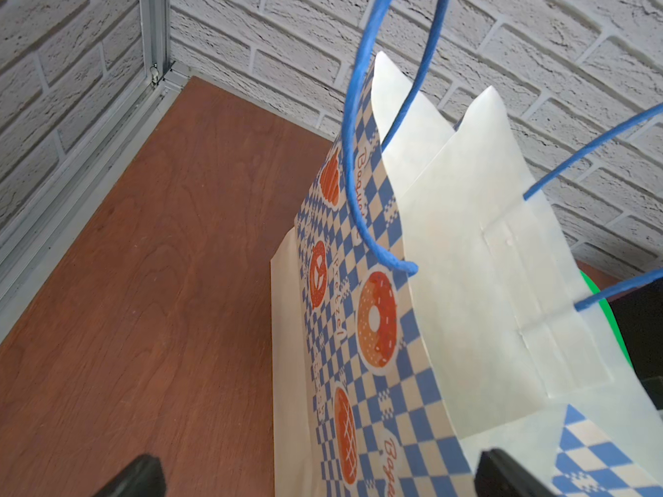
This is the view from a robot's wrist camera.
Input: What's the camera depth reading for the spot at pixel (281, 94) in mm? Roughly is fine. Number only.
Output: 610
Input: Which one is closer to the lens, the spot at pixel (342, 268) or the spot at pixel (146, 258), in this image?
Output: spot at pixel (342, 268)
Input: Compute the norm of the vector from the spot at pixel (342, 268) to the spot at pixel (138, 123). Answer in mm. Roughly is fine. Number only.
Output: 426
Input: distance camera the spot at pixel (602, 261)
Answer in mm. Roughly is fine. Number only.
Output: 780
Input: Range to the spot at pixel (138, 123) in mm? Roughly is fine. Number only.
Output: 484
Input: how far is the spot at pixel (602, 261) from the spot at pixel (62, 122) in real life
Answer in mm. Roughly is fine. Number only.
Output: 1033
